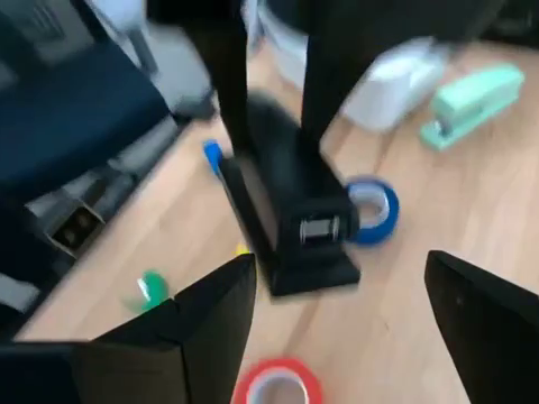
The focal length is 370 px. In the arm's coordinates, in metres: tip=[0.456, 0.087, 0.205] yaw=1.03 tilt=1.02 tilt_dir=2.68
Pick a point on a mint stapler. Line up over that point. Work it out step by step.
Mint stapler: pixel (474, 99)
Where the gripper would land: (354, 393)
Error right in the image ≈ 0.134 m
Error up in the image ≈ 0.239 m
Image right, in the arm's axes = (cos(yaw), sin(yaw)) = (cos(1.03), sin(1.03)) = (0.515, 0.857)
Image up, in the arm's axes = (-sin(yaw), cos(yaw)) = (-0.857, 0.515)
Move = error right * image right + error up * image up = 0.134 * (0.515, 0.857) + 0.239 * (-0.857, 0.515) = (-0.136, 0.238) m
New position = tip + move = (0.456, 0.087) + (-0.136, 0.238) = (0.320, 0.325) m
Distance to move = sqrt((-0.136)^2 + 0.238^2) = 0.274 m
Lined up to begin with (within 0.02 m)? 0.274 >= 0.02, so no
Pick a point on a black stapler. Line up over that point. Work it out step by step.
Black stapler: pixel (294, 208)
Where the gripper would land: (354, 393)
Error right in the image ≈ -0.014 m
Error up in the image ≈ 0.022 m
Image right, in the arm's axes = (cos(yaw), sin(yaw)) = (cos(1.03), sin(1.03)) = (0.515, 0.857)
Image up, in the arm's axes = (-sin(yaw), cos(yaw)) = (-0.857, 0.515)
Move = error right * image right + error up * image up = -0.014 * (0.515, 0.857) + 0.022 * (-0.857, 0.515) = (-0.026, -0.001) m
New position = tip + move = (0.456, 0.087) + (-0.026, -0.001) = (0.430, 0.086) m
Distance to move = sqrt((-0.026)^2 + (-0.001)^2) = 0.026 m
Lined up to begin with (within 0.02 m)? 0.026 >= 0.02, so no
